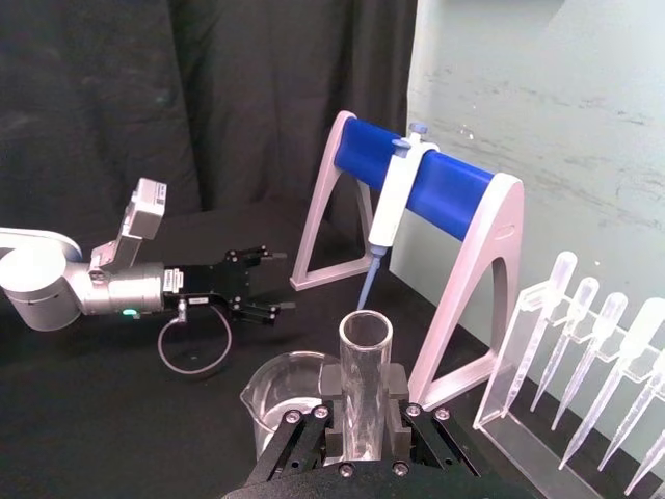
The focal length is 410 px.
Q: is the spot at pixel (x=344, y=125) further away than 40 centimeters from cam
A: Yes.
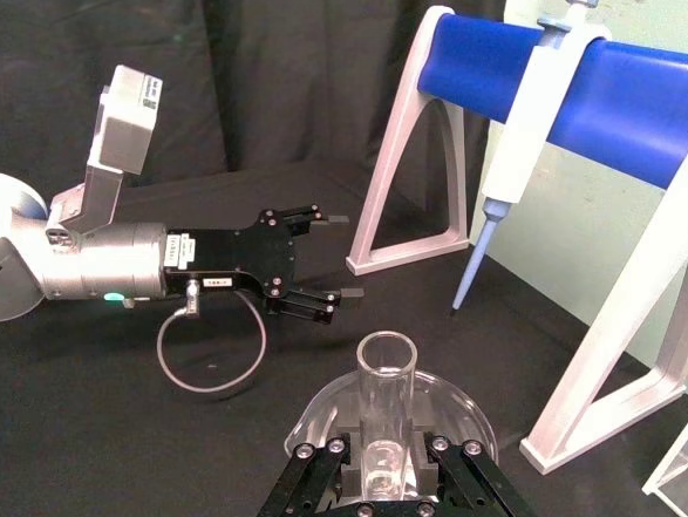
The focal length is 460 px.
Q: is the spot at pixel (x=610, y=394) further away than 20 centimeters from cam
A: Yes.
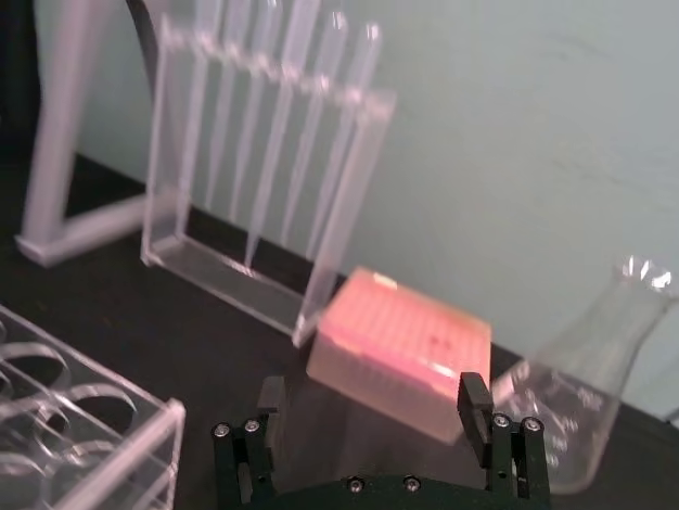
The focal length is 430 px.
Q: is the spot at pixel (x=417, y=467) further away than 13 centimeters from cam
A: Yes.
